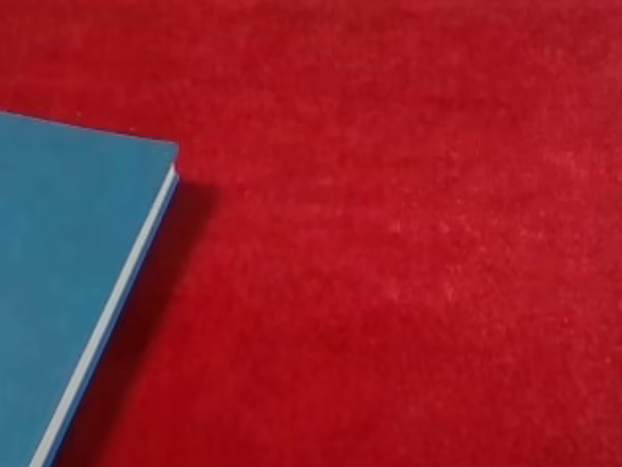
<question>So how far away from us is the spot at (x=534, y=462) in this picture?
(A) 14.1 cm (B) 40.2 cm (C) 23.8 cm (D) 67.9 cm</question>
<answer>B</answer>
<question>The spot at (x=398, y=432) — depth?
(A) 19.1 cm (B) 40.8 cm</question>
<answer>B</answer>
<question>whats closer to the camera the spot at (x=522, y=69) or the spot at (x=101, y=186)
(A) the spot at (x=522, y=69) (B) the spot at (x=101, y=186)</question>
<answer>B</answer>
